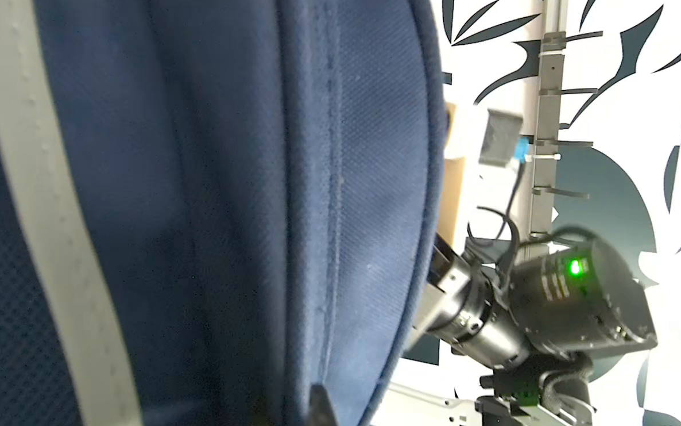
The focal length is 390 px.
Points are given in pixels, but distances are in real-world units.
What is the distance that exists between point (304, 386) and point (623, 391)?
892 mm

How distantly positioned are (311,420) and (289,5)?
0.237 ft

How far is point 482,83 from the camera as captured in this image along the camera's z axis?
0.728 m

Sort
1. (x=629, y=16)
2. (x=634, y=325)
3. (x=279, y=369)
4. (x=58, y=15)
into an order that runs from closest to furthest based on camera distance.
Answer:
(x=58, y=15)
(x=279, y=369)
(x=634, y=325)
(x=629, y=16)

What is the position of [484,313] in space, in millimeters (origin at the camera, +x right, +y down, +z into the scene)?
(94, 62, 281)

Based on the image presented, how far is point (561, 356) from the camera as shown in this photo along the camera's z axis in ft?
0.979

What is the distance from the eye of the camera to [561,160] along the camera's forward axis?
0.717 m

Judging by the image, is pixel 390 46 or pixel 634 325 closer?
pixel 390 46

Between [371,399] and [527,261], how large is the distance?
203mm

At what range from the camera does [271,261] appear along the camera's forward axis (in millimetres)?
78

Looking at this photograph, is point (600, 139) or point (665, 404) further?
point (665, 404)

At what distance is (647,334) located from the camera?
267 millimetres

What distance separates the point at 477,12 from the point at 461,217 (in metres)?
0.583

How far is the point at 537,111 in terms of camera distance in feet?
2.331

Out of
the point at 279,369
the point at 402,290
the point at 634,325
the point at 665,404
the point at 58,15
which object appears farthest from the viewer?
the point at 665,404

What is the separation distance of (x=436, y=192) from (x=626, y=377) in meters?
0.852

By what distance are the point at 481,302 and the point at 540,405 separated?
0.096 m

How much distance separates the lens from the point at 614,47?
665mm

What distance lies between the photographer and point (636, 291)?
272mm

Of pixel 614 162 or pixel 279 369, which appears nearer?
pixel 279 369

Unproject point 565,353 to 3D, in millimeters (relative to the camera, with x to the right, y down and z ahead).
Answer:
(150, 88, 293)

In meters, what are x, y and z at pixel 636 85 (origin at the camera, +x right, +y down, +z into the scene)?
(0.458, -0.190, 0.670)

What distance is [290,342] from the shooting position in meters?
0.080
